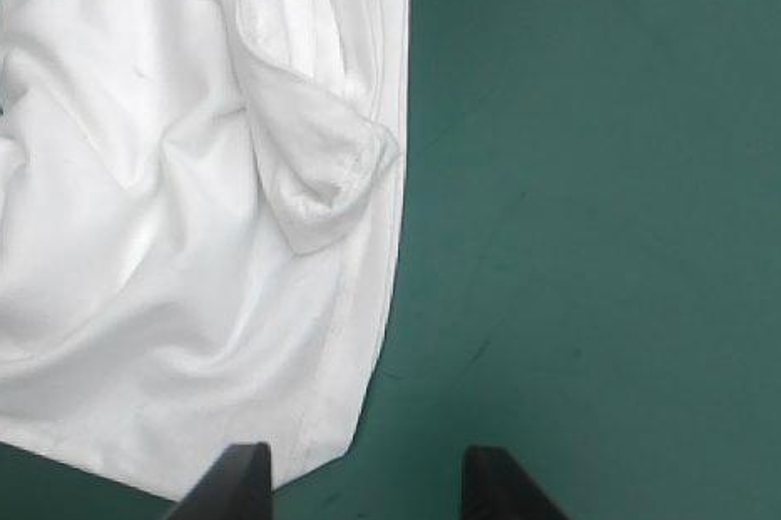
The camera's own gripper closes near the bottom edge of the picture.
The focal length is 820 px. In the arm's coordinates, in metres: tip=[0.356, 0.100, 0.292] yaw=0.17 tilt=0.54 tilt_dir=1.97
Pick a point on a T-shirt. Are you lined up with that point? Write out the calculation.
T-shirt: at (141, 241)
Going straight down, the gripper lands at: (427, 453)
Gap right in the picture ≈ -0.120 m
Gap up in the picture ≈ 0.085 m
Picture right, in the arm's axes = (cos(yaw), sin(yaw)) = (cos(0.17), sin(0.17)) = (0.986, 0.169)
Picture up, in the arm's axes = (-sin(yaw), cos(yaw)) = (-0.169, 0.986)
Move = gap right × picture right + gap up × picture up = -0.120 × (0.986, 0.169) + 0.085 × (-0.169, 0.986) = (-0.133, 0.064) m
Goal = tip + move = (0.356, 0.100) + (-0.133, 0.064) = (0.223, 0.164) m
Length of the move = √((-0.133)² + 0.064²) = 0.148 m
Lined up (within 0.02 m)? 0.148 ≥ 0.02, so no
